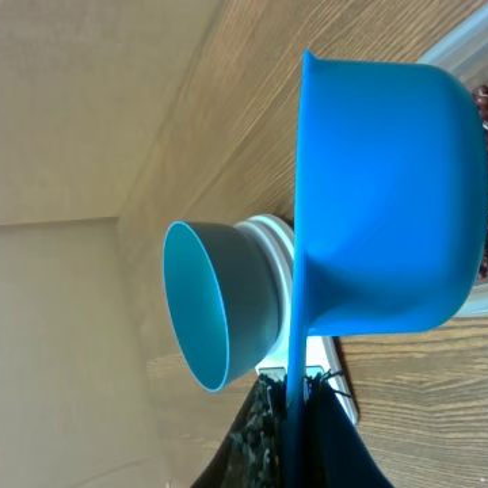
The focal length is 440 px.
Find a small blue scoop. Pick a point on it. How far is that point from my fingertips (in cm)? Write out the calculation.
Where the fingertips would meet: pixel (304, 403), depth ≈ 9.5 cm
Small blue scoop: pixel (392, 202), depth ≈ 9.1 cm
Forward = object depth − fingertip depth = 9.1 − 9.5 = -0.4 cm
Right of the fingertips ≈ 1.8 cm
Down from the fingertips ≈ -4.3 cm
Straight-line distance = √(forward² + right² + down²) = √((-0.4)² + 1.8² + (-4.3)²) = 4.7 cm
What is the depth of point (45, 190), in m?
0.811
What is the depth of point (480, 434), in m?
0.290
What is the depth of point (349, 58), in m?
0.345
